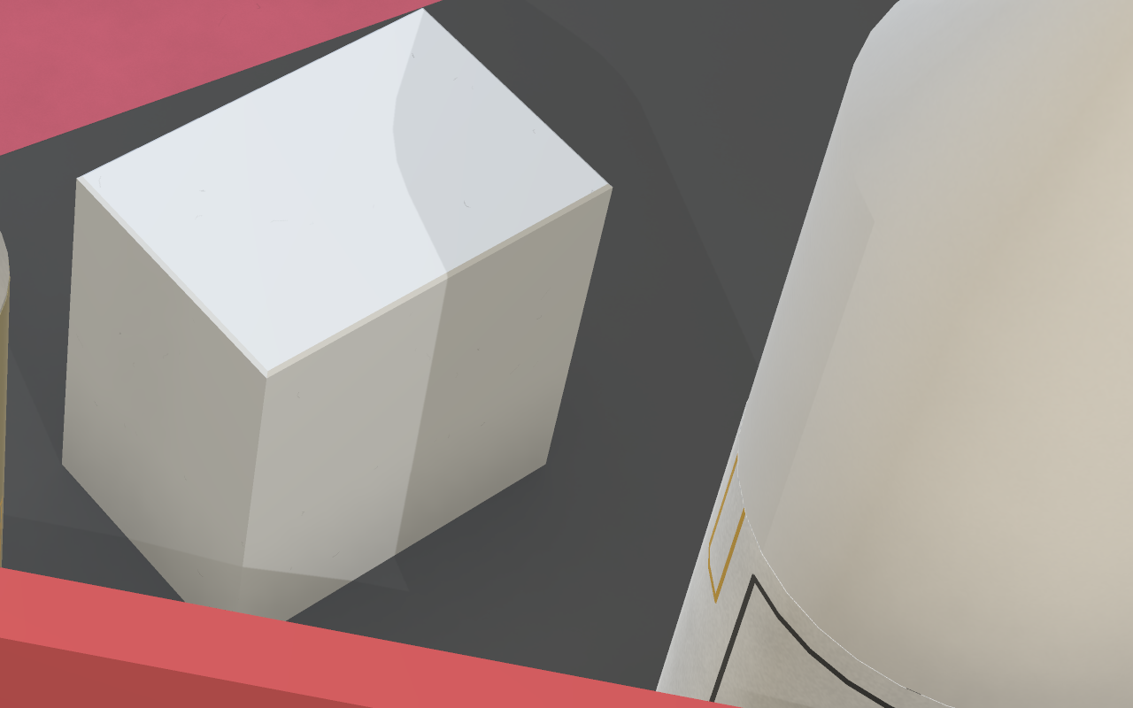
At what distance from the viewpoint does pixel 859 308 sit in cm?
44.2

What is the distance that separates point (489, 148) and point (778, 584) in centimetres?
16.3

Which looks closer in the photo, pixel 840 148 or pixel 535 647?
pixel 840 148

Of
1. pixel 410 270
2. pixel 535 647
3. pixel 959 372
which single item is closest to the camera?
pixel 959 372

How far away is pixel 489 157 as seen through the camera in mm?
623

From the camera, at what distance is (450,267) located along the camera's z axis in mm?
603

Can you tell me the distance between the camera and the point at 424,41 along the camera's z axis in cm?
64.1

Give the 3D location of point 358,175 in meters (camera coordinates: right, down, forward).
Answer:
(-0.040, -0.035, 0.615)

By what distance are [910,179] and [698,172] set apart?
330mm

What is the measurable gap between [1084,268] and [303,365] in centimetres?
20.8

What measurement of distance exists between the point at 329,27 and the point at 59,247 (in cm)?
103.1

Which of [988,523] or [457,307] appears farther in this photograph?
[457,307]

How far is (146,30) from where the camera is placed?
5.606 feet

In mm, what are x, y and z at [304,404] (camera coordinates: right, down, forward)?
(-49, 10, 598)

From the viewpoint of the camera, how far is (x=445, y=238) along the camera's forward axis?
0.608 metres

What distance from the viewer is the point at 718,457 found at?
70.2cm

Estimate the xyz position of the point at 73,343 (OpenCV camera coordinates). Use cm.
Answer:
(-10.0, -0.2, 64.0)

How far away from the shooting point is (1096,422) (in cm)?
42.4

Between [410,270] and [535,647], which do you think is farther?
[535,647]

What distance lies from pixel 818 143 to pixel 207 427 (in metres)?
0.216

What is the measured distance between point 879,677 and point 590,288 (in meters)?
0.259

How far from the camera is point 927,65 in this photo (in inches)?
16.98

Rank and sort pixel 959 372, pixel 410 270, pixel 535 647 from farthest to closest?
pixel 535 647 > pixel 410 270 > pixel 959 372
